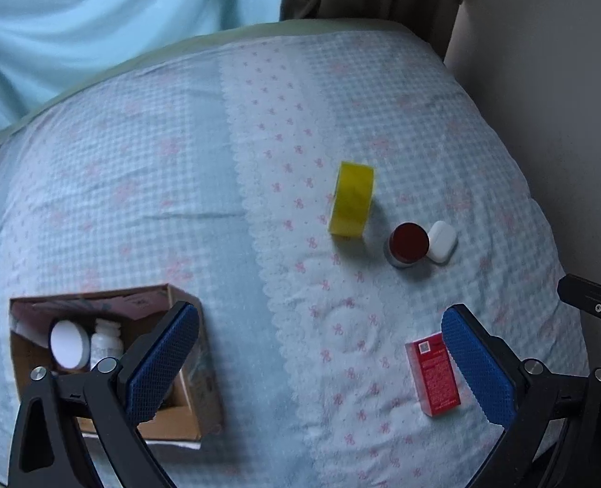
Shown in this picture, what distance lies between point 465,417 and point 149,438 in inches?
15.11

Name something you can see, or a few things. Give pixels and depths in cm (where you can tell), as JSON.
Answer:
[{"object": "white earbud case", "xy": [443, 242], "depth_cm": 37.0}, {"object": "yellow tape roll", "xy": [352, 199], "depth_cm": 31.8}, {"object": "red-lidded jar", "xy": [410, 243], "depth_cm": 34.9}, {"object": "cardboard box", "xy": [190, 419]}, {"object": "wall", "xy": [580, 53]}, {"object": "red carton", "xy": [435, 375], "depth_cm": 29.2}]

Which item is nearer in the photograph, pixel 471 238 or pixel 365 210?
pixel 365 210

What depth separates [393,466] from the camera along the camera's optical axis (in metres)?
0.281

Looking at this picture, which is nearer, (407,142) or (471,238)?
(471,238)

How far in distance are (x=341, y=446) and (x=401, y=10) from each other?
0.988m

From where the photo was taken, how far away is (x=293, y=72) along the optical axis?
19.10 inches

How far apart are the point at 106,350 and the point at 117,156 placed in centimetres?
33.3

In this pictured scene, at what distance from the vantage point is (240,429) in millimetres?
309

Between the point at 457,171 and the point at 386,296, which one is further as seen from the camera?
the point at 457,171

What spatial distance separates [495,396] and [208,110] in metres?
0.534

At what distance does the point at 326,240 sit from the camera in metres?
0.389

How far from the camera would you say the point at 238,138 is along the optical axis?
43.8 cm

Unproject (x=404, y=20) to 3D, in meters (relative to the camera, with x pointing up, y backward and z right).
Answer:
(0.646, -0.613, 0.293)

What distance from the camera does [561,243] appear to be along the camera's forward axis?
477 mm

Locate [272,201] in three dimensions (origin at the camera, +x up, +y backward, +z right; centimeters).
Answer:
(6.0, -40.5, -4.0)

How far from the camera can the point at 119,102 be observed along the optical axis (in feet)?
1.540

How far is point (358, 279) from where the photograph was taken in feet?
1.227
